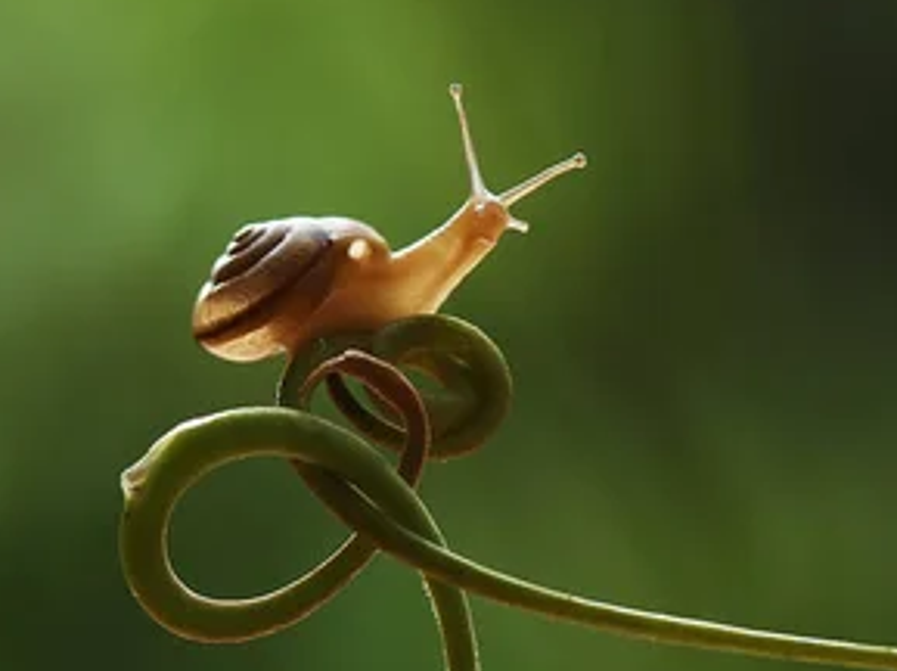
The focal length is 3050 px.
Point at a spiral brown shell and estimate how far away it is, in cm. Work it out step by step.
Position in the image: (265, 287)
Edges: (209, 349), (327, 222)
Size in the image = sqrt((327 - 209)^2 + (349 - 222)^2) = 173 px
Physical size: about 1.0 cm
Depth = focal length * physical size / size in the image = 3050 * 1.0 / 173 = 17.6 cm
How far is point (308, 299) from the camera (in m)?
0.18
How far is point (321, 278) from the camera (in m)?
0.18
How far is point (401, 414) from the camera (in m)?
0.17
